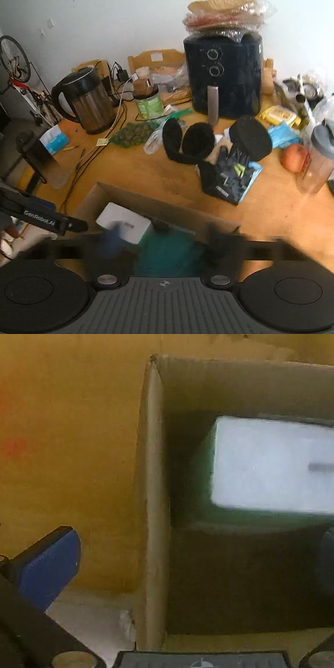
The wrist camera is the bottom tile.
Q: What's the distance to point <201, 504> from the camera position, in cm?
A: 22.2 cm
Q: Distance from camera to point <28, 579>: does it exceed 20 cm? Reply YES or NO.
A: NO
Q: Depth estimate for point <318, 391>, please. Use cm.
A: 19.6 cm
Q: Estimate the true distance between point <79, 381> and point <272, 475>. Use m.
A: 0.214 m
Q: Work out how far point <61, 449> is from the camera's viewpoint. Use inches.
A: 13.7 in
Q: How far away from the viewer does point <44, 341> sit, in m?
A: 0.360 m
